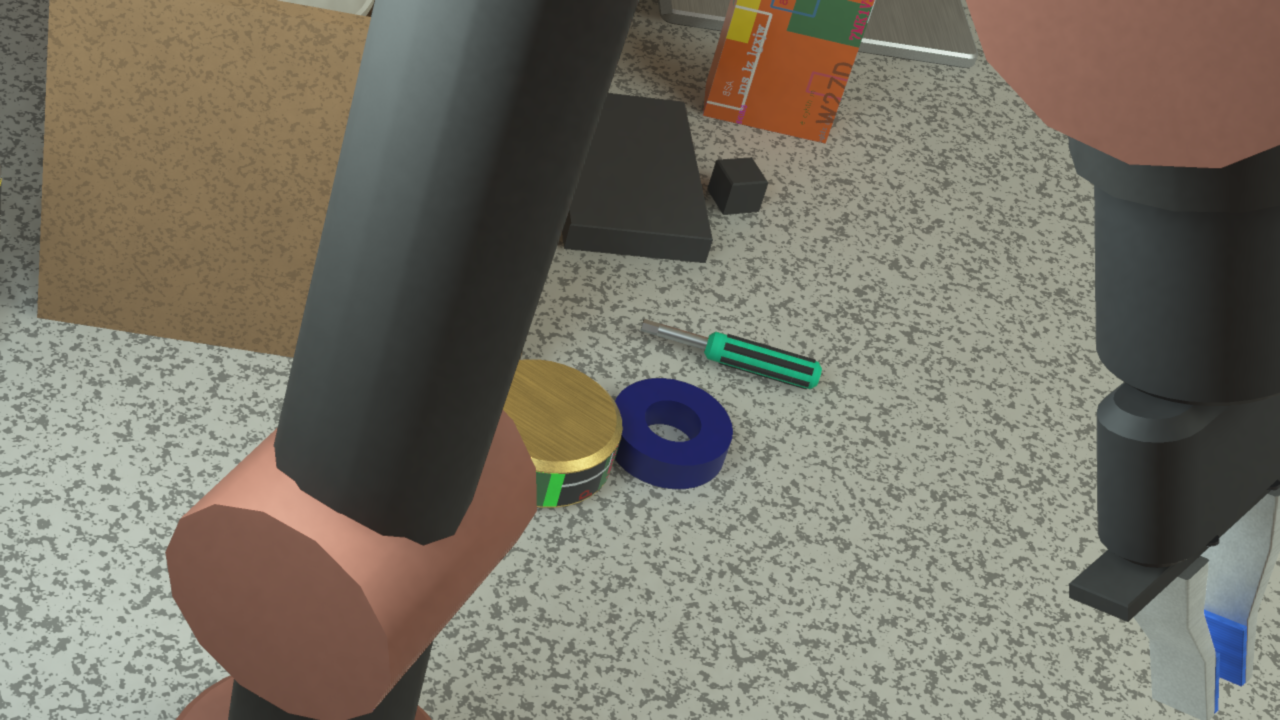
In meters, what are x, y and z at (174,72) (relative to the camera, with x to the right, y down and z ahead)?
(-0.227, -0.140, 1.020)

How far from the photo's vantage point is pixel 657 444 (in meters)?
1.133

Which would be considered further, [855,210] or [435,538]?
[855,210]

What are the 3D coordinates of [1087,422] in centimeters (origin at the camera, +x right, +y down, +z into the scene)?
(26.9, 3.8, 125.7)

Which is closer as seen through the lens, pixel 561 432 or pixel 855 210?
pixel 561 432

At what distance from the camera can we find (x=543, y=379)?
3.697 feet

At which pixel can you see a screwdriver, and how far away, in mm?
[746,355], 1210 mm

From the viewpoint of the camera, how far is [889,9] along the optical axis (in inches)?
60.47

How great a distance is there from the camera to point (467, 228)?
0.651m

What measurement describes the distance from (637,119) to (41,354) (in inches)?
16.76

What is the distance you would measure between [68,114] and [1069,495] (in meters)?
0.592

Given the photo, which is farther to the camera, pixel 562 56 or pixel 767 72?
pixel 767 72

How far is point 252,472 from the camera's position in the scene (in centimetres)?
76.3

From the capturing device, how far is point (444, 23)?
60.4 cm

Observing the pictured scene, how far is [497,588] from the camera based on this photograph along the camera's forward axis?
105.8cm

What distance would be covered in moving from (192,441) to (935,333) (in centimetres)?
46.5

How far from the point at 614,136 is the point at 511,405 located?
283 mm

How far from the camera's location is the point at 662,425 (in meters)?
1.173
